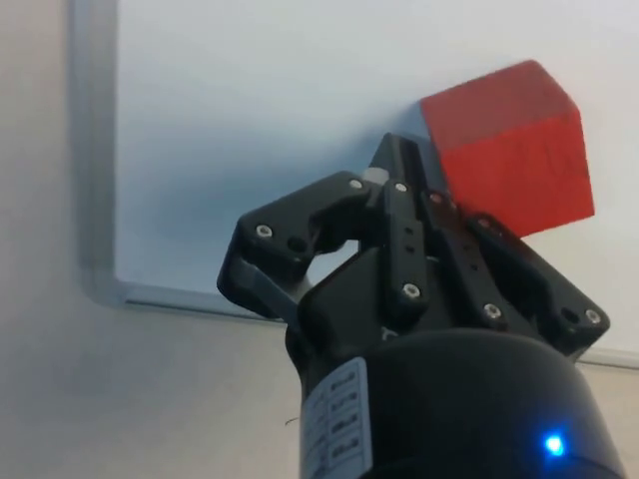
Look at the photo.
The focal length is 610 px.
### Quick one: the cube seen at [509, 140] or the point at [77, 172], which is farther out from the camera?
The point at [77, 172] is farther.

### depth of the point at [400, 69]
Roughly 26.2 centimeters.

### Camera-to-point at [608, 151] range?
About 28.7 centimeters.

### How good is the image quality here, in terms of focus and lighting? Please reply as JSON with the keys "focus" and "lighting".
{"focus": "somewhat soft, with little fine detail", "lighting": "bright enough to see clearly, with soft shadows"}

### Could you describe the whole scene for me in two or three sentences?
A black robotic gripper reaches in from the bottom of the view, with a pale label on its side and a small blue light shining on its body. Next to its fingers is a red block resting on a white board with a grey, metallic-looking border. Around the board is a plain, light-coloured surface.

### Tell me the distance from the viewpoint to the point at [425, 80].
26.5 centimeters or so.

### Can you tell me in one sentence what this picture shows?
A black robotic gripper with a glowing blue light is positioned beside a red block on a white board with a silvery edge.

